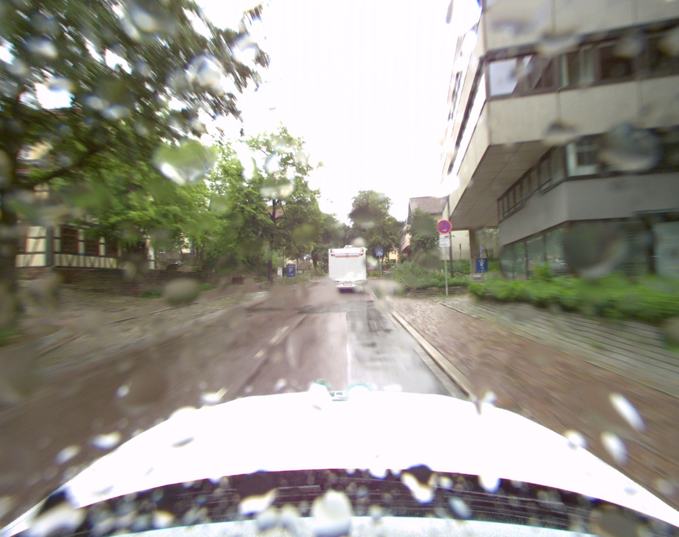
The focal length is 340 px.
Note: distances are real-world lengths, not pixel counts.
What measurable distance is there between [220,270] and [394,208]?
31.8m

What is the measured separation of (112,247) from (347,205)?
33.3m

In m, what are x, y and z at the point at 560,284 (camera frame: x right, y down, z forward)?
(5.03, 0.37, 7.74)

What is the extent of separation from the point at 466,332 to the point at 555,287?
1929 mm

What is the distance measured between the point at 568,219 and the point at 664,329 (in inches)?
355

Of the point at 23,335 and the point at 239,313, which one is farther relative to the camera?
the point at 239,313

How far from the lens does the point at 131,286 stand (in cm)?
1724

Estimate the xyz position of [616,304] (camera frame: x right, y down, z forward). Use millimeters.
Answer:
(4290, 549, 5257)

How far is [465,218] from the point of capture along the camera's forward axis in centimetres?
2874

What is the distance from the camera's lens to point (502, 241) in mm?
21299

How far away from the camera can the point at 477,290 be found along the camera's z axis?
34.2ft

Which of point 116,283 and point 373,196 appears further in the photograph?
point 373,196

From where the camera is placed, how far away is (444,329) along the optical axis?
7784mm

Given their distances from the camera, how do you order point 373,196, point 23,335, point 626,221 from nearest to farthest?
point 23,335 → point 626,221 → point 373,196

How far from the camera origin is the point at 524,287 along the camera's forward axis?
7.82 metres

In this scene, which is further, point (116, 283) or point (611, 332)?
point (116, 283)

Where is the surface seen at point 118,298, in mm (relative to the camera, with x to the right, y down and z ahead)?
(-10804, 1451, 16466)

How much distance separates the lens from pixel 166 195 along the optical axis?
741 inches

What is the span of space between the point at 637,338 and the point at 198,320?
34.2 feet

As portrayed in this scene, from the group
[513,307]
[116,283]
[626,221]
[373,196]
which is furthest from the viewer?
[373,196]

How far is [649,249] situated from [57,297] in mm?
23469

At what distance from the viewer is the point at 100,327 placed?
31.4ft

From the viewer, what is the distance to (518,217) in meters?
17.9
